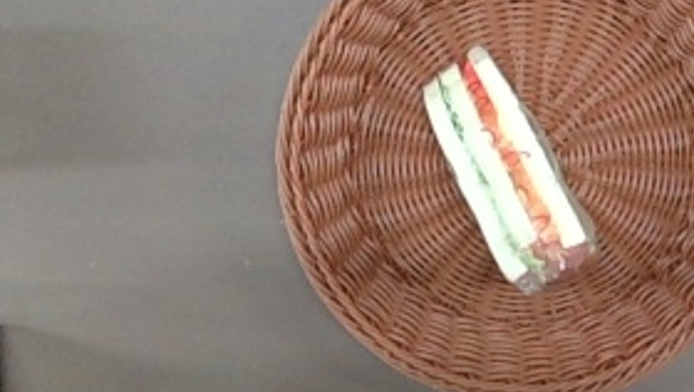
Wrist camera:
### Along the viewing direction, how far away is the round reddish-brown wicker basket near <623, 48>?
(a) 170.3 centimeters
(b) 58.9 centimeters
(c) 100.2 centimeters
(b)

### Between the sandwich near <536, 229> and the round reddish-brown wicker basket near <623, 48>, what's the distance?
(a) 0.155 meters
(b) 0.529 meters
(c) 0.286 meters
(a)

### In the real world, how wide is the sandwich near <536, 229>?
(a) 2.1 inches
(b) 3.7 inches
(a)

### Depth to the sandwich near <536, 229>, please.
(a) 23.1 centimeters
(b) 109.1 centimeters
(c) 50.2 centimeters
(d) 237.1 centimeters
(c)

